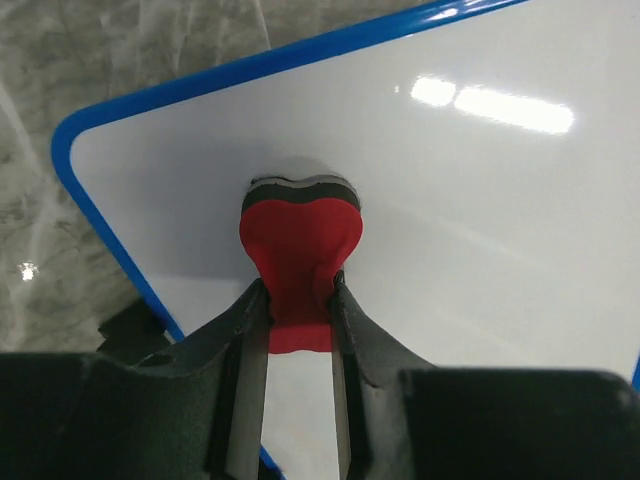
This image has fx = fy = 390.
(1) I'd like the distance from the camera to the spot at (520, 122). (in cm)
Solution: 13
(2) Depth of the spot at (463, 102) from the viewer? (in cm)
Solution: 13
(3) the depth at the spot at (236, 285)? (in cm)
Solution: 17
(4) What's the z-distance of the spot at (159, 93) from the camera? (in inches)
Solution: 5
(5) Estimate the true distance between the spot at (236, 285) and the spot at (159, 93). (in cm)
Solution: 8
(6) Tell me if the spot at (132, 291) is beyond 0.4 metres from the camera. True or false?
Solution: False.
